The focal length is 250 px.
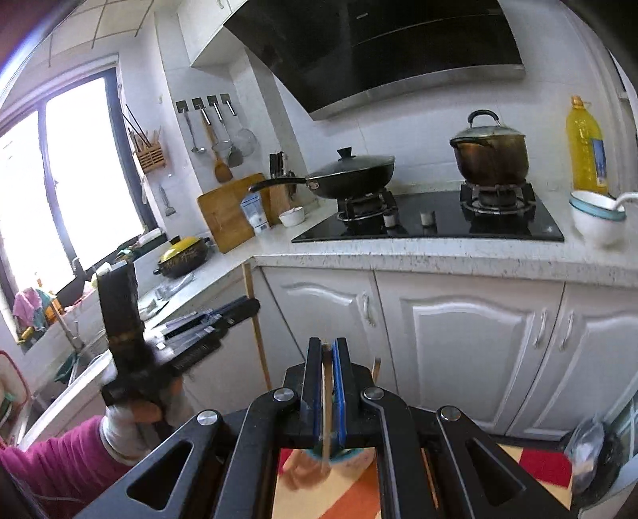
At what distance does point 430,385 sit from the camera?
0.674 meters

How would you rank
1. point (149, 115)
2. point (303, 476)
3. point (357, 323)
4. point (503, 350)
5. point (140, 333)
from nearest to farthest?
point (140, 333), point (303, 476), point (503, 350), point (357, 323), point (149, 115)

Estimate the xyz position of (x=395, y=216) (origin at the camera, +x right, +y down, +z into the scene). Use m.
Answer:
(0.188, -0.168, 0.588)

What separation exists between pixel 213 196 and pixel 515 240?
1.074 metres

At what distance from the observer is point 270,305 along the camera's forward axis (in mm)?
917

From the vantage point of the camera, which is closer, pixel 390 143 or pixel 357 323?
pixel 357 323

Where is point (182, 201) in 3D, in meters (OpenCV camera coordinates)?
(-0.710, -0.418, 1.069)

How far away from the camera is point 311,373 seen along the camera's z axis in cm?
9.3

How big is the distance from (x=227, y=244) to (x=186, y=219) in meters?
0.344

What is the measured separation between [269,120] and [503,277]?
3.775 ft

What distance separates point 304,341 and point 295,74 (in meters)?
1.097

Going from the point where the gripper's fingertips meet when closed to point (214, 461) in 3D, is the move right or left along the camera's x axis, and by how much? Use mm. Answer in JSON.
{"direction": "left", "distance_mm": 33}

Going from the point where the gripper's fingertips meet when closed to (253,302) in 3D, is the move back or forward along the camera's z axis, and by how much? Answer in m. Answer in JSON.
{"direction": "forward", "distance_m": 0.123}

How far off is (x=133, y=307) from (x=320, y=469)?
43.3 cm

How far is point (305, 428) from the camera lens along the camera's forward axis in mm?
68

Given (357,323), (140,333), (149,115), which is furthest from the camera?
(149,115)

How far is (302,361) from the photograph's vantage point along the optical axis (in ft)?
3.524

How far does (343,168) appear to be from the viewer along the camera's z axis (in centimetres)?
67.7

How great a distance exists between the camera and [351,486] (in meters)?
0.323

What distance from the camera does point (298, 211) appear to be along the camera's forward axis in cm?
98.5

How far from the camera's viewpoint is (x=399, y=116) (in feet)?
2.557

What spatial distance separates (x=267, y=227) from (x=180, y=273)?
44.3 cm

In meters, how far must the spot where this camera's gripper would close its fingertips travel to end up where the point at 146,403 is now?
0.155

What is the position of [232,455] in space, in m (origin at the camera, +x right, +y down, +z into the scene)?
(-0.024, 0.048, 0.052)

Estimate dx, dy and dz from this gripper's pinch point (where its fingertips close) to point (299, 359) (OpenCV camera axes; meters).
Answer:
(-0.097, 0.301, 0.928)

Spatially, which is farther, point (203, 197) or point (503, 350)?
point (203, 197)
